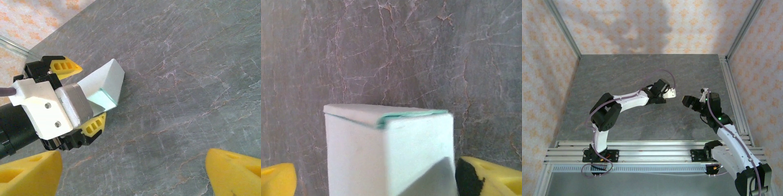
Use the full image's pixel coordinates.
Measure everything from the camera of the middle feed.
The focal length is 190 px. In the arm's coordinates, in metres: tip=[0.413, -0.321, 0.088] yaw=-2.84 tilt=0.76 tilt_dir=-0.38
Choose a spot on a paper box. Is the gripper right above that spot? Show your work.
Paper box: at (384, 159)
Where the gripper would land: (374, 167)
Offset right in the image ≈ 0.009 m
Offset up in the image ≈ 0.008 m
Image right, in the arm's axes = (cos(yaw), sin(yaw)) = (cos(-2.84), sin(-2.84)) = (-0.955, -0.297)
Image up, in the arm's axes = (-sin(yaw), cos(yaw)) = (0.297, -0.955)
Move = offset right * image right + offset up * image up = 0.009 * (-0.955, -0.297) + 0.008 * (0.297, -0.955) = (-0.006, -0.010) m
Goal = tip + move = (0.413, -0.321) + (-0.006, -0.010) = (0.407, -0.331) m
Length of the move = sqrt((-0.006)^2 + (-0.010)^2) = 0.012 m
Lined up (within 0.02 m)? 0.012 < 0.02, so yes
